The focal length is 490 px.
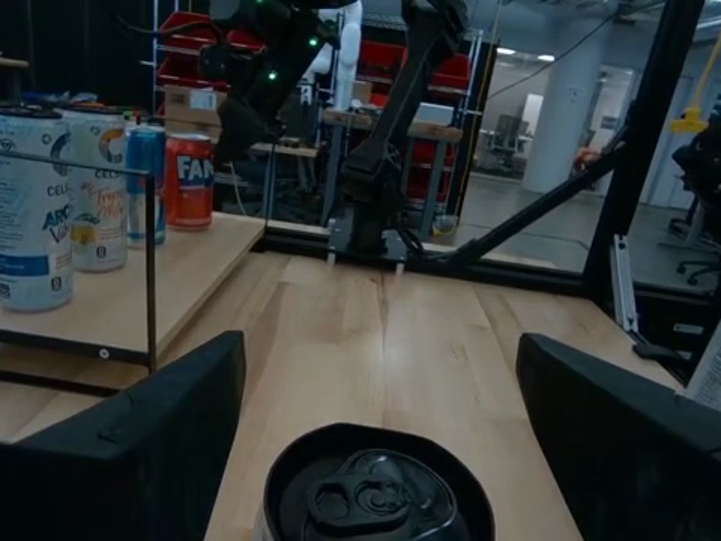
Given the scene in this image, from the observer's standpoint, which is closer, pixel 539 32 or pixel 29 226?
pixel 29 226

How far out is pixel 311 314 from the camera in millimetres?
564

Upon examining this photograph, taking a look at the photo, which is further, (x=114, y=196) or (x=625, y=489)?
(x=114, y=196)

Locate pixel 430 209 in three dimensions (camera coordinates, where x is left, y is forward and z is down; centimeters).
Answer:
(-48.9, 344.3, -42.8)

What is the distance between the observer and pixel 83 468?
0.047 metres

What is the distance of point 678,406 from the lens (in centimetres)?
7.3

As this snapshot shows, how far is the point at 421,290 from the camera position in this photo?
69.4cm

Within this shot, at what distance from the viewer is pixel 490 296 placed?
71.0cm

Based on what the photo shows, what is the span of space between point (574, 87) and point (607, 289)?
415.0 cm

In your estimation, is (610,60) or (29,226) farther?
(610,60)

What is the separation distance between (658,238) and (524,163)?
1568 mm

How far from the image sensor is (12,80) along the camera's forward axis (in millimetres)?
3371

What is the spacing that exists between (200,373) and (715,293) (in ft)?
3.067

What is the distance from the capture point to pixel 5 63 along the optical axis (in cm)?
325.3

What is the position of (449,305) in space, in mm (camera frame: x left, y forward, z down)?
(-119, 654, 47)

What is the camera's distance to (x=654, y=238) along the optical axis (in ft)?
15.956

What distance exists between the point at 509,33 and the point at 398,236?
432.5cm

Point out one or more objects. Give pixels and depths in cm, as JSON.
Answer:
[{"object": "dark-topped can", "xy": [377, 489], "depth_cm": 11.8}, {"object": "planked tabletop", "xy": [391, 331], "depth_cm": 55.7}]
